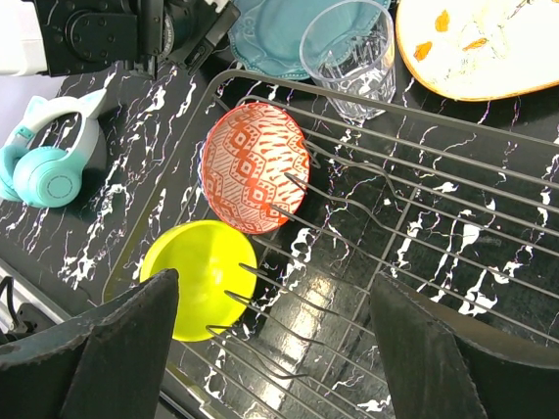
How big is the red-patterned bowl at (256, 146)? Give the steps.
True size: about 11.6 cm
Edge pixels: (255, 103), (255, 233)
Size in the image = 233 - 103 = 130 px
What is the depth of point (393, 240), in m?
0.364
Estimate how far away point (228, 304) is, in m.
0.373
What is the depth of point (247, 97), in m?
0.470
